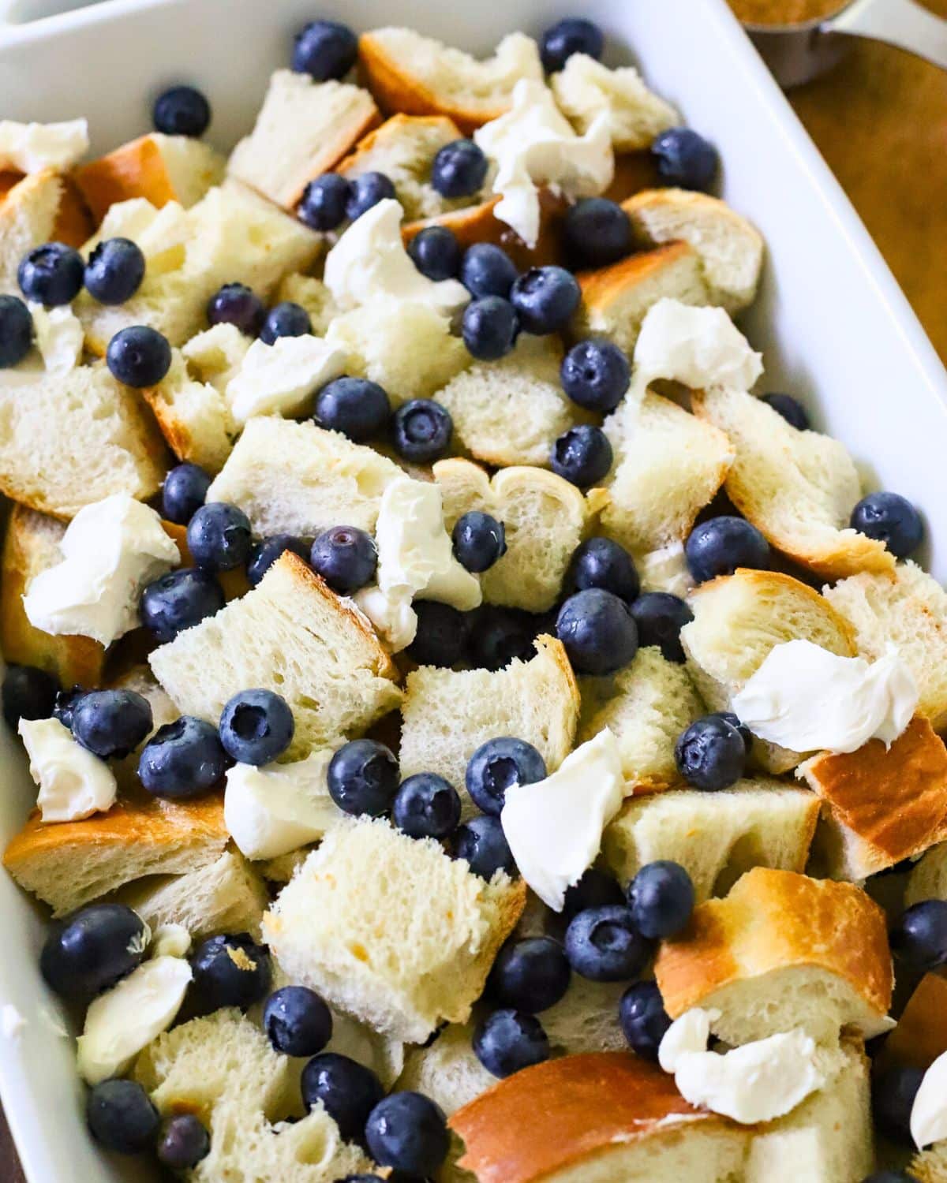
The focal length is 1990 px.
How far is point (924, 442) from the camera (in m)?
0.37
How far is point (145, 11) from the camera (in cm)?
40.5
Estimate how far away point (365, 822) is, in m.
0.33
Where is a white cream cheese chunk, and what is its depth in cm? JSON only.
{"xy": [563, 818], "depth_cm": 32.6}
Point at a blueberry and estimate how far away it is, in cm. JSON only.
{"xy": [92, 950], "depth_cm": 32.4}
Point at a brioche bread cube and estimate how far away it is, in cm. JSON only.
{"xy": [409, 932], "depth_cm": 31.8}
